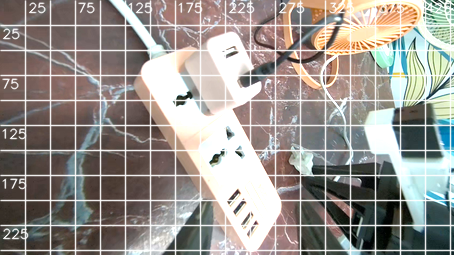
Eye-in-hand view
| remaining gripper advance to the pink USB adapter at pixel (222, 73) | 4 cm |
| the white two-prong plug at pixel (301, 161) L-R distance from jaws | 6 cm right |
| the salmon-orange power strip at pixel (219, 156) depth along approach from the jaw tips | 5 cm |
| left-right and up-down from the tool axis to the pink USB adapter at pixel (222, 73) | 2 cm left; 6 cm up |
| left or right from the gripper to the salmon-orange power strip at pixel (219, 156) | Left |
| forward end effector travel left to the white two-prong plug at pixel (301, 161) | 12 cm |
